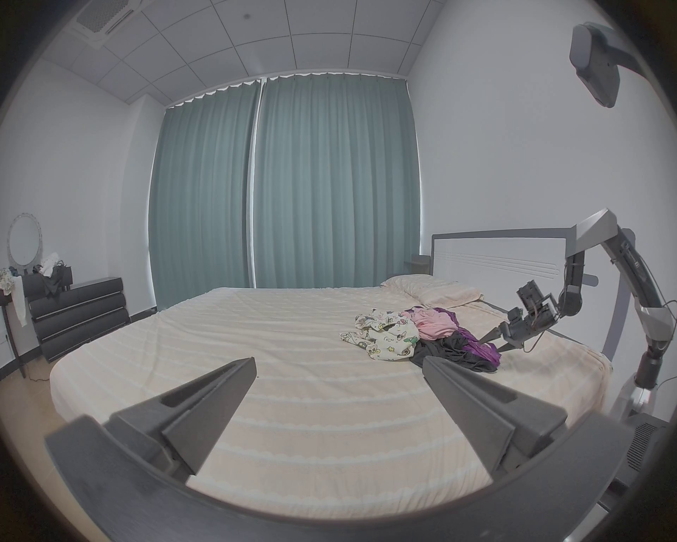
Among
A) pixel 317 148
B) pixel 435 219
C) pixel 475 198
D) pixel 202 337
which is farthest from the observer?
pixel 317 148

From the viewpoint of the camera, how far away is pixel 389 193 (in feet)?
5.915

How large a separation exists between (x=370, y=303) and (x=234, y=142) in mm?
2188

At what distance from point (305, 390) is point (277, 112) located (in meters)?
2.469

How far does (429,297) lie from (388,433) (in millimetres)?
830

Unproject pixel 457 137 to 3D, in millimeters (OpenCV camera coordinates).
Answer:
(916, -1022, 1045)

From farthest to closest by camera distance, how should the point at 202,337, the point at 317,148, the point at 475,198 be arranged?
the point at 317,148
the point at 475,198
the point at 202,337

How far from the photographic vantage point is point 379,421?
316 mm

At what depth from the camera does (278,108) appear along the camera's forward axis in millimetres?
1589

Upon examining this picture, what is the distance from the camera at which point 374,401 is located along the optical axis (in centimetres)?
37.4

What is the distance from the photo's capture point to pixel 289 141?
5.447ft

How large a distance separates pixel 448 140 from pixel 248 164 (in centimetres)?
193.2

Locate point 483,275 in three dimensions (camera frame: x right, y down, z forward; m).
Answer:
(0.893, 0.031, 0.941)

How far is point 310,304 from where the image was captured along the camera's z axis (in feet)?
3.630

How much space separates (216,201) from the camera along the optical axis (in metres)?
1.713

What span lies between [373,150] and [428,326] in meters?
1.843

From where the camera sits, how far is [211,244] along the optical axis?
5.840ft

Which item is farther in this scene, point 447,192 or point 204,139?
point 204,139

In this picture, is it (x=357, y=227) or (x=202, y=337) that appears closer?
(x=202, y=337)

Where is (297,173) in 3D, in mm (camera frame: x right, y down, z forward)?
(-410, -1000, 1719)

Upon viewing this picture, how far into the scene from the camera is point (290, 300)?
1.206 m

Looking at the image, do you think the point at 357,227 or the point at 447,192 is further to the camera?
the point at 357,227

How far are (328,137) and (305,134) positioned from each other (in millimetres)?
249
